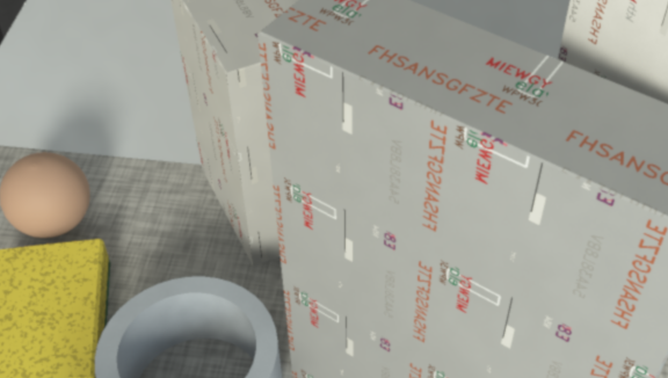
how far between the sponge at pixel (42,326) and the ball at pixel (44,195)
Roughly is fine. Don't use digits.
Nine centimetres

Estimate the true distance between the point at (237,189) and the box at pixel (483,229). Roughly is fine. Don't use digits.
Twenty-four centimetres

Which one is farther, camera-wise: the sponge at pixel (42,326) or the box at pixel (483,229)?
The sponge

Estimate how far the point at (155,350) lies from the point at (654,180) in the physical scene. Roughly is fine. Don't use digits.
Thirty-five centimetres

